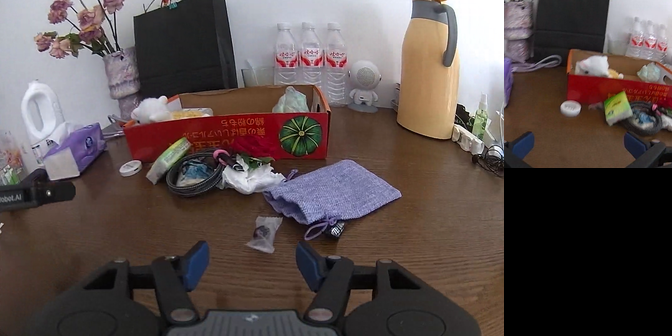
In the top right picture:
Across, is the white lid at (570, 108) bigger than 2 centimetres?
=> yep
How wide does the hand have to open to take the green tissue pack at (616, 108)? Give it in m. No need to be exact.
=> 0.05 metres or so.
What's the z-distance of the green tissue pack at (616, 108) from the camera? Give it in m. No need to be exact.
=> 0.27 metres from the camera.
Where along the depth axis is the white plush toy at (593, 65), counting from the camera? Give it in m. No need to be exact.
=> 0.29 metres from the camera.
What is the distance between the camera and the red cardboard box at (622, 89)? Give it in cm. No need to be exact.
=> It's 31 centimetres away.
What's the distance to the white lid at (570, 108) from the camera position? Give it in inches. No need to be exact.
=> 12 inches, roughly.
